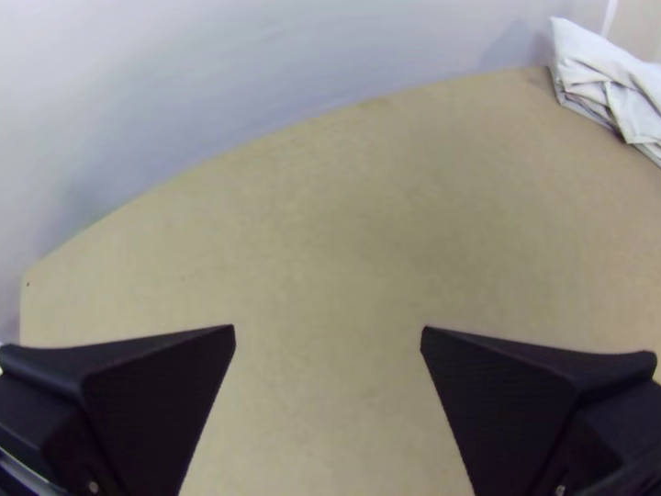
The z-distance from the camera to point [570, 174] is 31.5 centimeters.
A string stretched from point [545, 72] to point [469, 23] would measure 17.4 centimeters.
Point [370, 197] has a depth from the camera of 31.9 centimeters.
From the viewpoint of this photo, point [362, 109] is 38.7 centimeters away.
